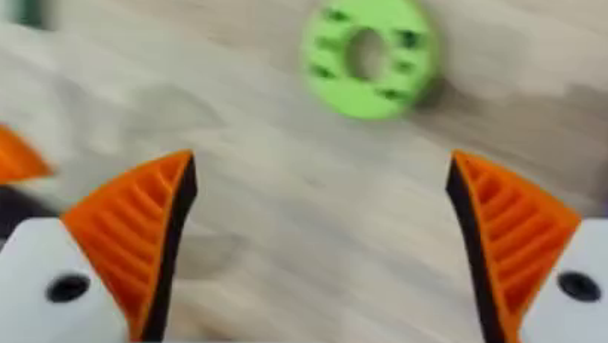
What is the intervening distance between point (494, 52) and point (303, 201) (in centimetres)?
18.6

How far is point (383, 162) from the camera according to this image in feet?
1.28

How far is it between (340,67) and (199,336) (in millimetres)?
318

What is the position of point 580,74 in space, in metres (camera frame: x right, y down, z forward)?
(0.160, -0.056, 0.309)

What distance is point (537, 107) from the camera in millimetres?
327

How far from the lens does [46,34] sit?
20.66 inches

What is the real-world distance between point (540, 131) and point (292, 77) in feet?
0.58

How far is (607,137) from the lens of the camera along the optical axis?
0.31 metres

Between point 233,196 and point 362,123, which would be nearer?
point 362,123

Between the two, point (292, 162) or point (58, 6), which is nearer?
point (292, 162)

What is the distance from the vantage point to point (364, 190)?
406 mm

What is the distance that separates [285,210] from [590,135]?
0.759 feet

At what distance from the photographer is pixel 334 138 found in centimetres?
40.5

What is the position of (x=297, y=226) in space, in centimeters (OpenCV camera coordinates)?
(-0.5, 4.4, 44.6)

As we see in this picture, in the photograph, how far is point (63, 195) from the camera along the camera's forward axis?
22.38 inches

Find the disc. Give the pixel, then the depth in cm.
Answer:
(369, 52), 36.6 cm

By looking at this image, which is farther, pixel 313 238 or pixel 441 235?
pixel 313 238

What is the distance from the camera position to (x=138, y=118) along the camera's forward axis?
490 millimetres
